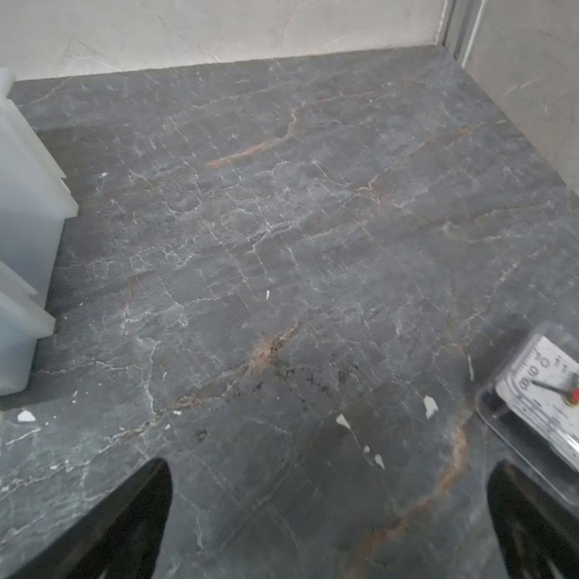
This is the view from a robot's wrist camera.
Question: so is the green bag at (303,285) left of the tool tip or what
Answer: I can't tell, because I don't see any green bag.

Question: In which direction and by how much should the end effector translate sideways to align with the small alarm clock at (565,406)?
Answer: right: 0.111 metres

